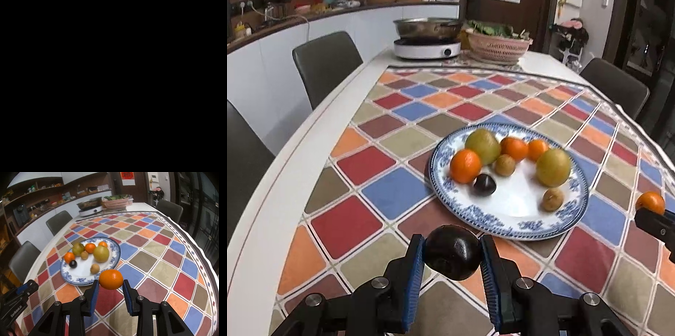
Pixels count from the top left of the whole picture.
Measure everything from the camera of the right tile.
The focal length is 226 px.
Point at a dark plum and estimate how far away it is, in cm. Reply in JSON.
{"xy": [453, 257], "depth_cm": 10.2}
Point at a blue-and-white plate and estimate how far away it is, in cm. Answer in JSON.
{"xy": [528, 230], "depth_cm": 22.3}
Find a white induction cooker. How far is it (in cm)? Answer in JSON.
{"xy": [427, 47], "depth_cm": 63.7}
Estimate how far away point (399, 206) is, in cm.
25.5
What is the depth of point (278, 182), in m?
0.27
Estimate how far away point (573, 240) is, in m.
0.23
